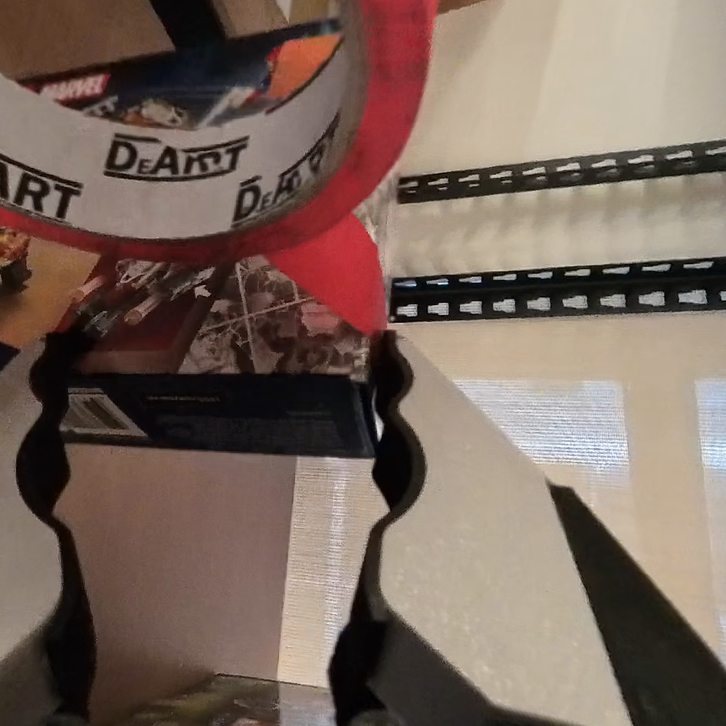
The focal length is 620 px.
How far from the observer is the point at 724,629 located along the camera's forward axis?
533 mm

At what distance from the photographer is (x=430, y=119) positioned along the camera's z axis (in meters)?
0.732

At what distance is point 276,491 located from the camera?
21.56 inches

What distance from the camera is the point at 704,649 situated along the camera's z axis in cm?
7.6

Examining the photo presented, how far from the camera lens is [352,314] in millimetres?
133

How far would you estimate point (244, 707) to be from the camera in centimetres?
31.4

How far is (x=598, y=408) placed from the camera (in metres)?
0.602
